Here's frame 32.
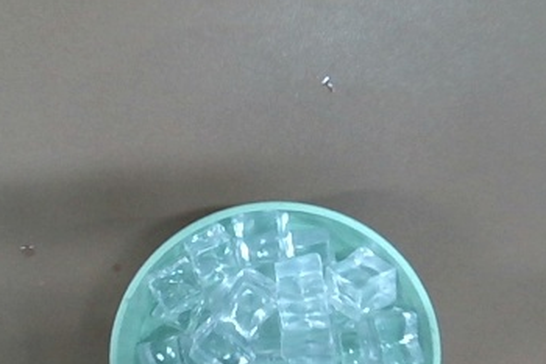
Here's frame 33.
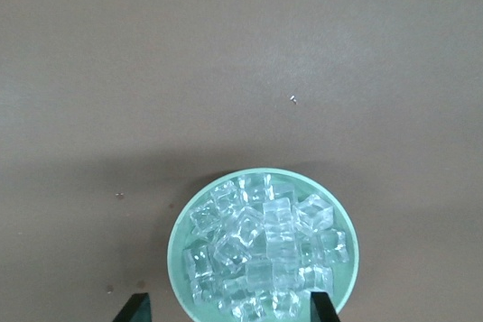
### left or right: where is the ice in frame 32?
Right

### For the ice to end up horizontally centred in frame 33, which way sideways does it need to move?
Left

